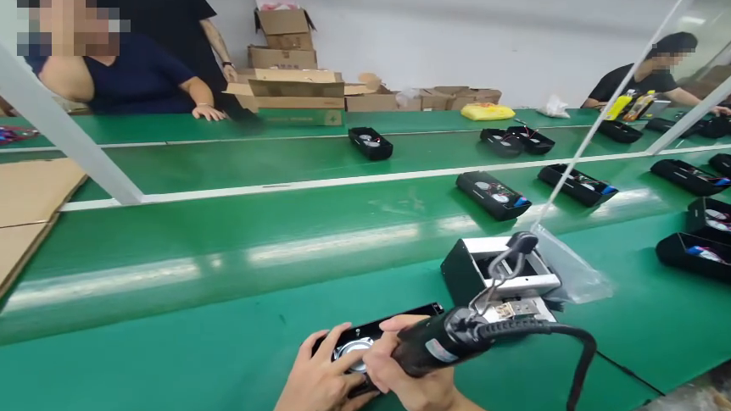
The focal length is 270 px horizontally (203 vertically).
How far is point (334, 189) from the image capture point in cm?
77.1

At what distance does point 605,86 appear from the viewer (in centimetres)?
179.9

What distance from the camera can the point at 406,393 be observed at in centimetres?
20.0

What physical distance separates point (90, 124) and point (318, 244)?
142.2 centimetres

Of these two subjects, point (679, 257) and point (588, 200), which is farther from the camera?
point (588, 200)

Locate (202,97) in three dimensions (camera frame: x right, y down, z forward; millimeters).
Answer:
(-731, -644, 1324)

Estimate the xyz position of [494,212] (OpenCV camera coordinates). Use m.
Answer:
(0.370, 0.027, 0.733)

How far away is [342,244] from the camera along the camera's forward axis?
62.7 cm

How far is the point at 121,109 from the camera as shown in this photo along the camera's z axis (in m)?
1.309

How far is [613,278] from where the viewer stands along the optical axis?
551 mm

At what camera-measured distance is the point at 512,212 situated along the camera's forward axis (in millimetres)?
720

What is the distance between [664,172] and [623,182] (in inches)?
5.13

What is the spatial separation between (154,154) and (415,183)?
3.235ft

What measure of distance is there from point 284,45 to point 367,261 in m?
2.637

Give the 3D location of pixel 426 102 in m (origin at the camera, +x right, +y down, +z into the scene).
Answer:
(0.682, -1.493, 2.971)

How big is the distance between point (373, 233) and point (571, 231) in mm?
563

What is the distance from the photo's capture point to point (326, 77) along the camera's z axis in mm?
1242

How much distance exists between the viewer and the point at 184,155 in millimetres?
1075

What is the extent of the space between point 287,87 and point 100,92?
0.930 metres
